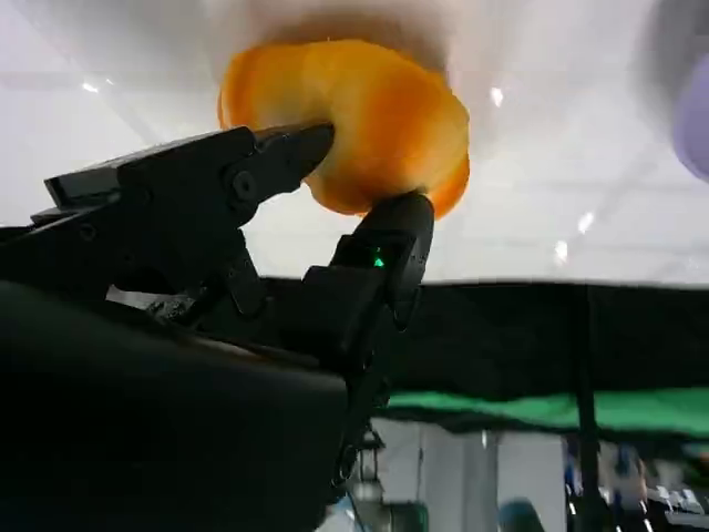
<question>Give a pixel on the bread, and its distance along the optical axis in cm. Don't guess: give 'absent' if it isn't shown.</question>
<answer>(360, 116), 14 cm</answer>
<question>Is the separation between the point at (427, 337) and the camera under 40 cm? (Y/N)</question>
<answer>N</answer>
